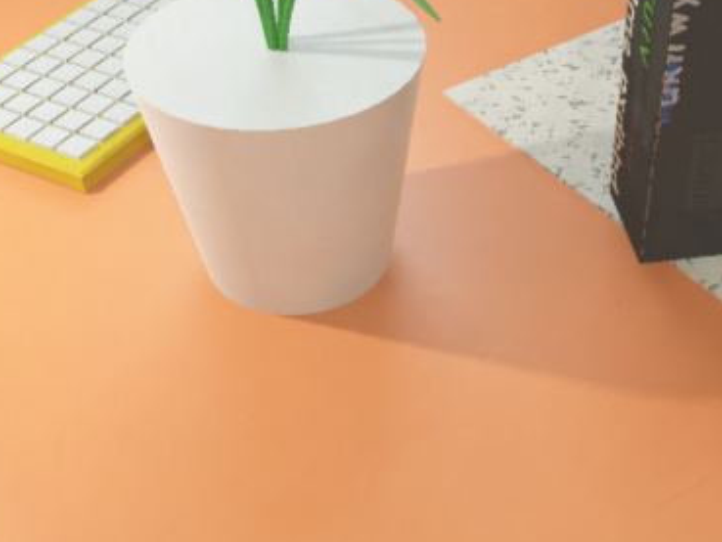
What's the depth of pixel [413, 288] in this frame? Answer: approx. 62.0 cm
What's the depth of pixel [621, 180] in this frame? Answer: approx. 63.8 cm
Calculate the distance from pixel [413, 288] to pixel [668, 24]. Answer: approx. 18.3 cm
Is pixel [329, 81] less than 100 cm away from where the picture was taken? Answer: yes
